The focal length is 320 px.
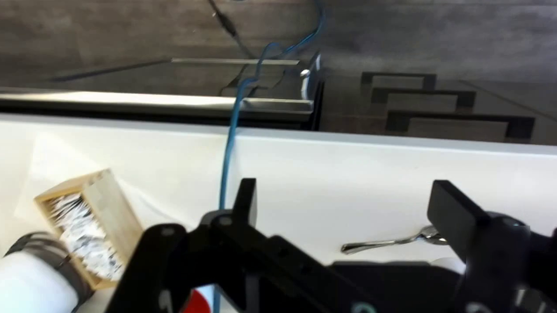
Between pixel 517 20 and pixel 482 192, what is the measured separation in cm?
96.1

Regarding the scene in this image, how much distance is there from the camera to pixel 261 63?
109.3 cm

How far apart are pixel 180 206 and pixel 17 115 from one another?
0.292m

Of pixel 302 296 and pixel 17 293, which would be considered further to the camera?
pixel 17 293

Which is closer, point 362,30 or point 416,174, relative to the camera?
point 416,174

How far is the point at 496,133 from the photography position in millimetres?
510

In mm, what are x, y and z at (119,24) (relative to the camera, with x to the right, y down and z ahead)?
(-634, -528, 1296)

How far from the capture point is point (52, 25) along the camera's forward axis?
4.422 ft

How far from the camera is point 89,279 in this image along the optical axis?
521mm

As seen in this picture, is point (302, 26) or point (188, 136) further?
point (302, 26)

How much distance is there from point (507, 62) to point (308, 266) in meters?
1.329

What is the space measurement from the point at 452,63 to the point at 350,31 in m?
0.376

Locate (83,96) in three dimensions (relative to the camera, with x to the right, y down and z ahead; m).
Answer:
(-0.311, -0.096, 0.519)

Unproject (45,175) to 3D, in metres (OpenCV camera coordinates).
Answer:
(-0.382, 0.032, 0.534)

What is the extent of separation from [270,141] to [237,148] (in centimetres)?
5.0

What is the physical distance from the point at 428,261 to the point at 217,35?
42.90 inches

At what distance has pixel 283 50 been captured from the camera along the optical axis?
1.222 m

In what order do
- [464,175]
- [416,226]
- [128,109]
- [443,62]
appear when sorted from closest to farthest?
[464,175] < [416,226] < [128,109] < [443,62]

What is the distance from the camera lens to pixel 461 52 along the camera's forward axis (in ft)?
3.666

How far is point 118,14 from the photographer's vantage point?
1.283 meters

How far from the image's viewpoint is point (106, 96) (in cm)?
51.4

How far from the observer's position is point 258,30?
121.1cm

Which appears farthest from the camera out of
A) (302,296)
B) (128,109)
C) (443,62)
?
(443,62)
